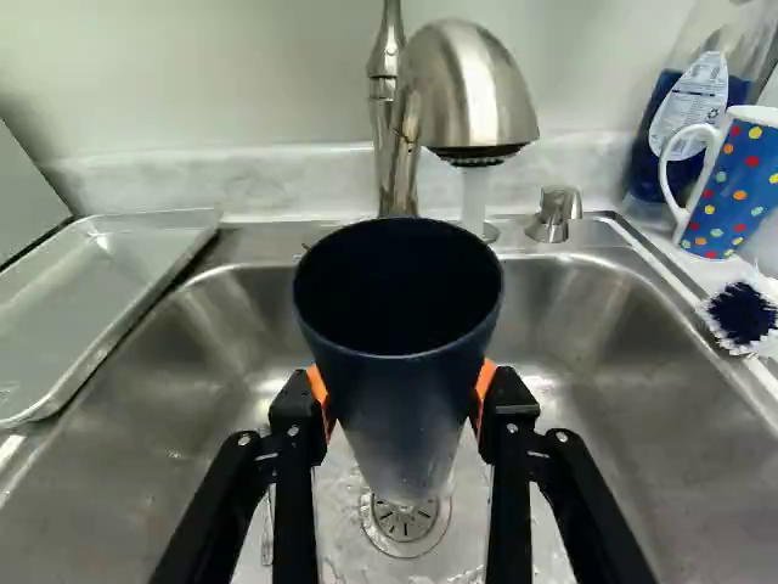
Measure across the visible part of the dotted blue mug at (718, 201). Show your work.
Real span ≈ 13.9 cm
Opposite edges: (718, 128), (718, 258)
Span in the image = 258 − 128 = 130 px
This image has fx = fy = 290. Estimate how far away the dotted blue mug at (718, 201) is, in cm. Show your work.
Distance from the camera = focal length × real span / span in the image = 290 × 13.9 / 130 = 31.0 cm
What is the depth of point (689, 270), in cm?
31.3
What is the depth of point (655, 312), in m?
0.289
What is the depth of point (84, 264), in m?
0.379
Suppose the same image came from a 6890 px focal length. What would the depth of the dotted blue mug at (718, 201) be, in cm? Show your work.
Distance from the camera = focal length × real span / span in the image = 6890 × 13.9 / 130 = 736.7 cm
